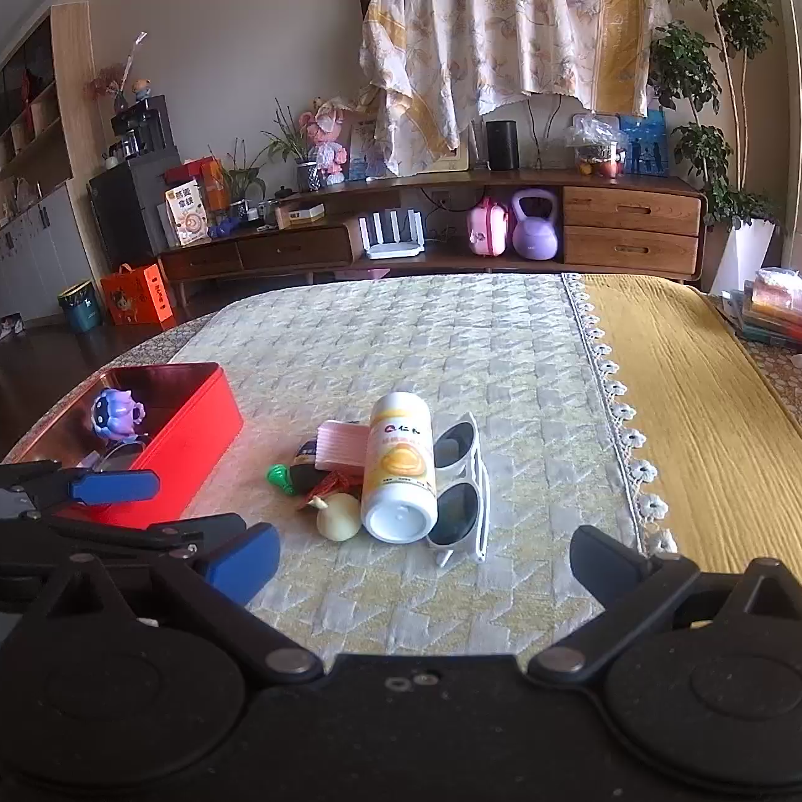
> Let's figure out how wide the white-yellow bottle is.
~4.1 cm
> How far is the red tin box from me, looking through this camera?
~32.8 cm
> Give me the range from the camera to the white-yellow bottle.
~25.5 cm
